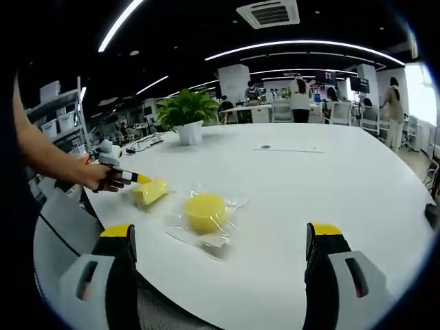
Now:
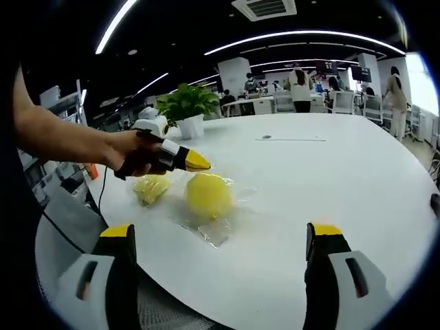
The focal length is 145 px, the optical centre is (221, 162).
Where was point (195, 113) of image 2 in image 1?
[195, 119]
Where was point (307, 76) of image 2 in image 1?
[307, 85]
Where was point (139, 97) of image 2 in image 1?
[138, 99]
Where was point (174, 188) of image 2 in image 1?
[171, 193]
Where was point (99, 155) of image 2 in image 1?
moved
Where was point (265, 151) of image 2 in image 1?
[264, 161]
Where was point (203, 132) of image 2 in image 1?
[202, 138]
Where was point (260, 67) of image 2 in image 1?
[259, 74]
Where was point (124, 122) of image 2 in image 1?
[121, 123]
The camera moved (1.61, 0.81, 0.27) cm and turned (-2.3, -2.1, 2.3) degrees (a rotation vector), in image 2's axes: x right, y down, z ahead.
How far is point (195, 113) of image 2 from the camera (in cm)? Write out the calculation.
Same point in image 1: (195, 119)
Lens distortion: small
With the camera's turn undone = (195, 119) rotated by (2.3, 2.1, -2.3) degrees = (198, 114)
Shift in x = 198 - 195 = 3 px, too small to triangulate
Depth by eye ≈ 76.7 cm
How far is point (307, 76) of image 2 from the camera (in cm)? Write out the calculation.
Same point in image 1: (307, 85)
Lens distortion: too large to triangulate
Depth by eye ≈ 188.8 cm
